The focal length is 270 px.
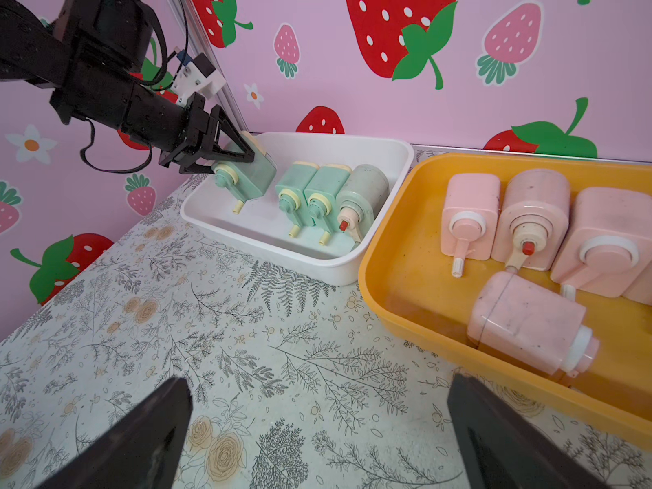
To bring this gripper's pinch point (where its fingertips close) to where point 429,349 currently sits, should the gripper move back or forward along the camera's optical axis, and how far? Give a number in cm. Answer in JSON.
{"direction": "forward", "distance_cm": 17.6}

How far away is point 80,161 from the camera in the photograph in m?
0.532

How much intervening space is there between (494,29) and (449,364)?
424 mm

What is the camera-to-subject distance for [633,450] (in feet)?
0.711

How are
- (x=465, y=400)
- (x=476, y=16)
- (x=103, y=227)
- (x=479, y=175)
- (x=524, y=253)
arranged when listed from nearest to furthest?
(x=465, y=400) < (x=524, y=253) < (x=479, y=175) < (x=476, y=16) < (x=103, y=227)

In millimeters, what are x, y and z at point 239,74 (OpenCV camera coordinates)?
(-222, -406, 687)

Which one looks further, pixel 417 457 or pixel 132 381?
pixel 132 381

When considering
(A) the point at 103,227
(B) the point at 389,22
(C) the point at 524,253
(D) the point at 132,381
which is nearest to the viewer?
(C) the point at 524,253

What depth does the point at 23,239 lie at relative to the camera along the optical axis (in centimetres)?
49.2

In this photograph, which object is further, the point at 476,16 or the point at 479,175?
the point at 476,16

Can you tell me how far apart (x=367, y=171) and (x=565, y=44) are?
0.981 ft

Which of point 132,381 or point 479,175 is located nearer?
point 479,175

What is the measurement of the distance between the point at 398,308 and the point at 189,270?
1.158ft

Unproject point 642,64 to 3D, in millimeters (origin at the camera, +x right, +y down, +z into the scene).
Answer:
(386, -204, 342)

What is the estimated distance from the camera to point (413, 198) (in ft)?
1.227

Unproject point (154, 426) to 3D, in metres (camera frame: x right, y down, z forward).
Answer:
(-0.049, 0.048, 0.077)

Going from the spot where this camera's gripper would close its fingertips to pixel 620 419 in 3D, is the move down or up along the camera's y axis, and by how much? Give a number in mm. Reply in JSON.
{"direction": "down", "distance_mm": 52}

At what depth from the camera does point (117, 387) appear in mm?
360

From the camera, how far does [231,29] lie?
60.9 cm

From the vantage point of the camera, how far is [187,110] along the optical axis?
342 mm

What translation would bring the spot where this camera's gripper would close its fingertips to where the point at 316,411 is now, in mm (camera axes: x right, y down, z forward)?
(-8, 111, 189)

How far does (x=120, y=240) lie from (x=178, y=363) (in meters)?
0.380

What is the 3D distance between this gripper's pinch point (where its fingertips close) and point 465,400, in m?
0.050

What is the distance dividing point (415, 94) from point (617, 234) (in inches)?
14.61

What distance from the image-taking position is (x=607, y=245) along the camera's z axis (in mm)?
238

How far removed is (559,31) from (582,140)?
0.152 m

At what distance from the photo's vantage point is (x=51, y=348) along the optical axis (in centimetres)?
43.3
